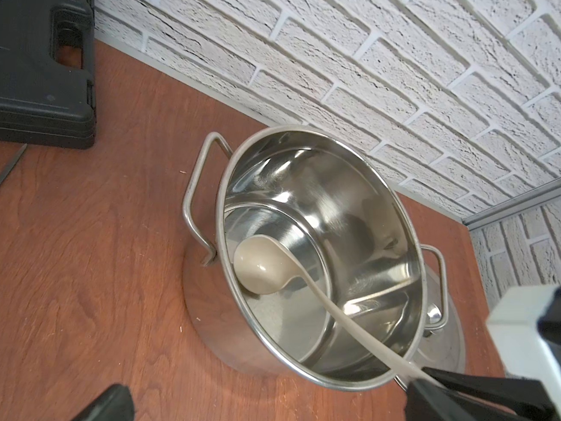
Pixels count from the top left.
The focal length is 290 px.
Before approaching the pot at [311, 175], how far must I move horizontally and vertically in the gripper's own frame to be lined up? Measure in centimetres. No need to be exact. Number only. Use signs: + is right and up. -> (+6, -3)
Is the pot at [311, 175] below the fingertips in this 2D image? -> no
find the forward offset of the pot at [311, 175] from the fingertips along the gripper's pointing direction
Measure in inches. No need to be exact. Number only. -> 13
